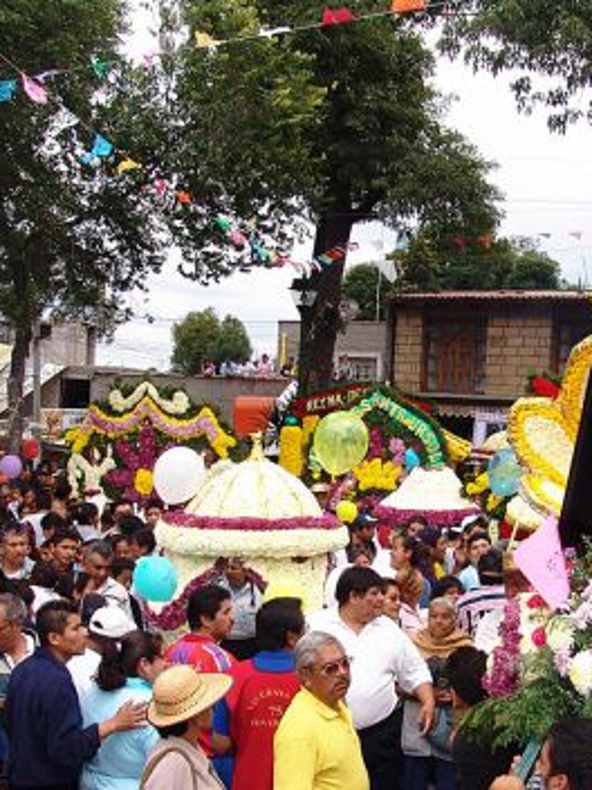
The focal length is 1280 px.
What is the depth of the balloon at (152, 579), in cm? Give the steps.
Edge pixels: (155, 554), (155, 603)
True span ~ 26.1 cm
Span in the image = 603 - 554 = 49 px
Depth = focal length * true span / span in the image = 1280 * 26.1 / 49 = 681.8 cm
